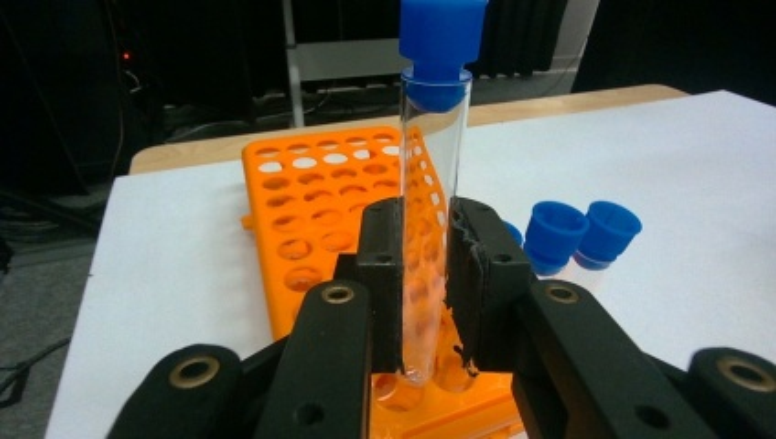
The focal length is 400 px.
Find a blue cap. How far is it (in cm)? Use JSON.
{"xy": [559, 224], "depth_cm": 12.0}
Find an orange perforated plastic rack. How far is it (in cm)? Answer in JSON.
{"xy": [321, 174], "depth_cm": 27.0}
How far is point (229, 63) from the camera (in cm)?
150.7
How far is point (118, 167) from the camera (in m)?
1.253
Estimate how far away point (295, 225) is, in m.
0.227
